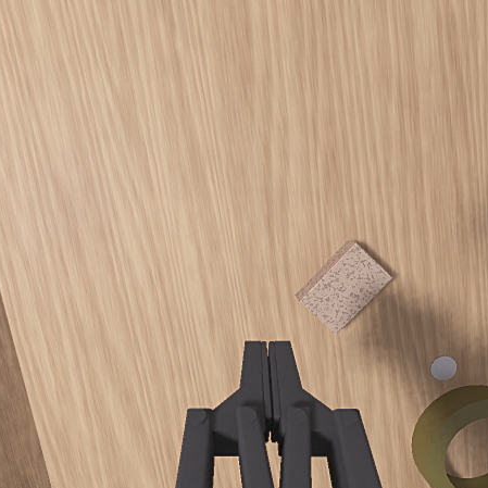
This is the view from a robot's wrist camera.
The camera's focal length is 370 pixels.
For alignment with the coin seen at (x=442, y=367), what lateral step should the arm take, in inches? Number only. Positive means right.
+6.7
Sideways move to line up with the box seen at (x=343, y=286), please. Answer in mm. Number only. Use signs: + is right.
+73
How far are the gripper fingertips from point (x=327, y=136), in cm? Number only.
21.3
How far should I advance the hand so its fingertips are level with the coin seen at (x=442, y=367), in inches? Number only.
3.9
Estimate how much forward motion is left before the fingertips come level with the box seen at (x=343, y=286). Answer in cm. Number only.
12.3
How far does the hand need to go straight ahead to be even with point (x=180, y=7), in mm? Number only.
252
